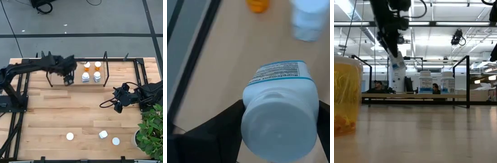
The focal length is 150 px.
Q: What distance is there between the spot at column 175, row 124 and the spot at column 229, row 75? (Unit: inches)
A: 5.8
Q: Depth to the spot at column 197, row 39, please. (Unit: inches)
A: 11.3
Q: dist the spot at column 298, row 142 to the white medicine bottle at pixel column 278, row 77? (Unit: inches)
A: 1.6
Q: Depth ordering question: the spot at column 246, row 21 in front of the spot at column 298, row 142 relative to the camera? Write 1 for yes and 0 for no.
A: 0
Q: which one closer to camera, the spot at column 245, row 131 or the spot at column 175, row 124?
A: spot at column 245, row 131
